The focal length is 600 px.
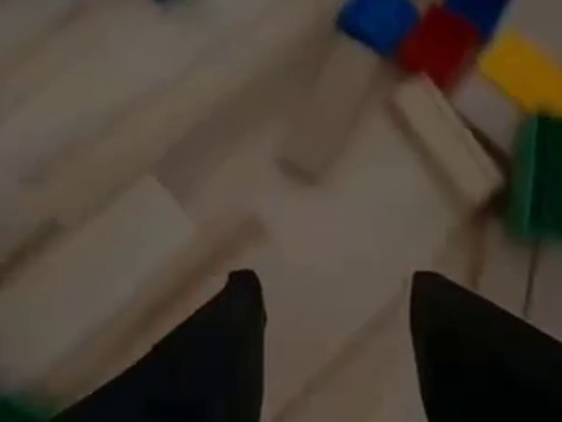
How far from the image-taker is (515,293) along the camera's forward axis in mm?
308

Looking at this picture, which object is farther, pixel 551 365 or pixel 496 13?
pixel 496 13

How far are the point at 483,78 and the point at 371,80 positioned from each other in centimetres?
6.1

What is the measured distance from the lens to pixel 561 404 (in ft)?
0.202

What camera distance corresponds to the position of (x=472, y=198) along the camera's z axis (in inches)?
12.25

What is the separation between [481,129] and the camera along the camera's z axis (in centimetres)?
31.7

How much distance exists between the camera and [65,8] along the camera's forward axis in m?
0.323

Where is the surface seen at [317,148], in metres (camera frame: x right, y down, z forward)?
(0.020, -0.033, 0.314)

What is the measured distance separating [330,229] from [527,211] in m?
0.098

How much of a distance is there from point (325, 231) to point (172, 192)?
0.270 ft

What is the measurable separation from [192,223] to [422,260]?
0.123 metres

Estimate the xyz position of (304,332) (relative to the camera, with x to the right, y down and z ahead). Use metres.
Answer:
(0.012, 0.062, 0.304)

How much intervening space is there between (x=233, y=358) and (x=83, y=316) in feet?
0.798

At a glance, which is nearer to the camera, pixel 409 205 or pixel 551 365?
pixel 551 365

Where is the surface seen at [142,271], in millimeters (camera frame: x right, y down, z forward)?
(-69, 31, 302)

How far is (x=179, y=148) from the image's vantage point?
31.5 centimetres

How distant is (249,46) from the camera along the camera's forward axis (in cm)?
32.8

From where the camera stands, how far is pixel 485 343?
3.02 inches

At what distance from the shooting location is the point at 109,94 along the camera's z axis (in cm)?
31.7

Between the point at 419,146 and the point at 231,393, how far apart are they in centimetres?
27.2
